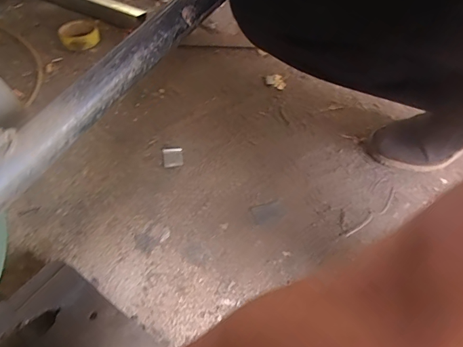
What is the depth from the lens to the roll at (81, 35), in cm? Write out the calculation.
Edges: (57, 35), (100, 35)
True size parallel to the image plane ≈ 10.3 cm
Size in pixels = 100 - 57 = 43 px
Focal length ≈ 380 px
Depth = focal length × true size / size in pixels = 380 × 10.3 / 43 = 91.0 cm
